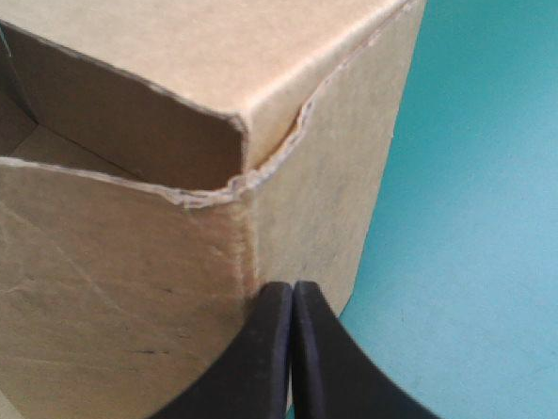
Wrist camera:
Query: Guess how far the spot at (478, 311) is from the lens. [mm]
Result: 261 mm.
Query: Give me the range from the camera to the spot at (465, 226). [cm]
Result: 28.1 cm.
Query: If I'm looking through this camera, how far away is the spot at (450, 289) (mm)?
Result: 268 mm.
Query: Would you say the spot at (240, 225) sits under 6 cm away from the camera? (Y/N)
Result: N.
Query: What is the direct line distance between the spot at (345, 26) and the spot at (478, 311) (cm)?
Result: 20.1 cm.
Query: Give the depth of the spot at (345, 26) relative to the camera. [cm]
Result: 11.7 cm.
